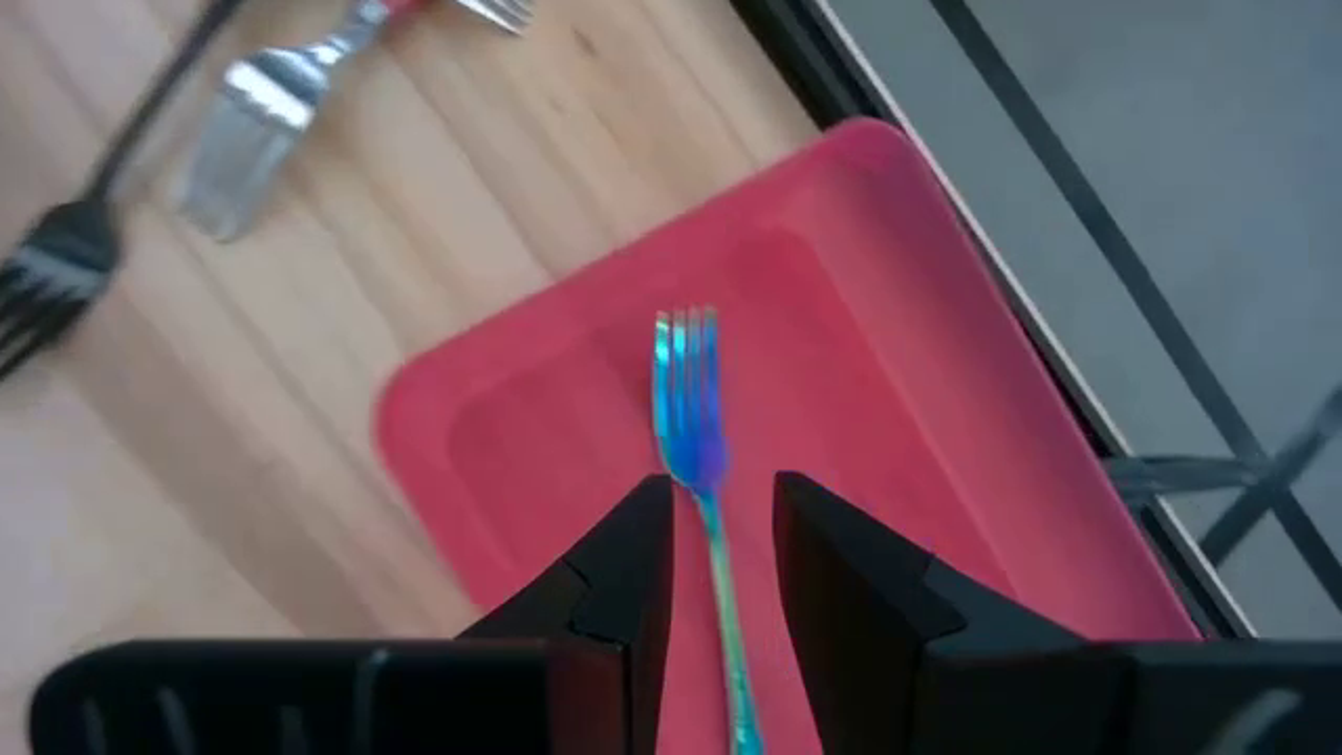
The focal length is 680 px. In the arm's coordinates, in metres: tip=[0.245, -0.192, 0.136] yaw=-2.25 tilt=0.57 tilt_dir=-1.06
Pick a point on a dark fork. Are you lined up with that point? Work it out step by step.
Dark fork: pixel (57, 271)
Where the gripper would land: (604, 495)
Error right in the picture ≈ -0.175 m
Error up in the picture ≈ 0.067 m
Picture right, in the arm's axes = (cos(yaw), sin(yaw)) = (cos(-2.25), sin(-2.25)) = (-0.628, -0.778)
Picture up, in the arm's axes = (-sin(yaw), cos(yaw)) = (0.778, -0.628)
Move = error right × picture right + error up × picture up = -0.175 × (-0.628, -0.778) + 0.067 × (0.778, -0.628) = (0.162, 0.094) m
Goal = tip + move = (0.245, -0.192) + (0.162, 0.094) = (0.407, -0.098) m
Distance to move = √(0.162² + 0.094²) = 0.187 m
Lined up (within 0.02 m)? 0.187 ≥ 0.02, so no
